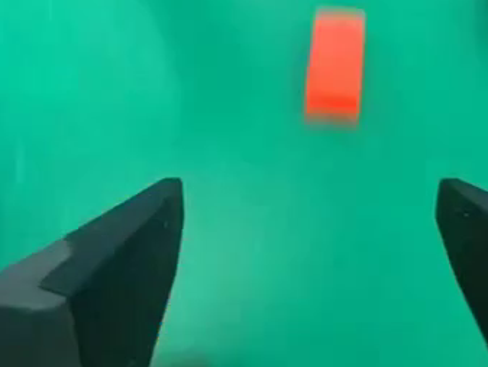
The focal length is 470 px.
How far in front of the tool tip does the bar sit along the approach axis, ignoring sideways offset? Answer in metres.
0.181 m forward.
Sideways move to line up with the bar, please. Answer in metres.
0.030 m right to line up with the bar.
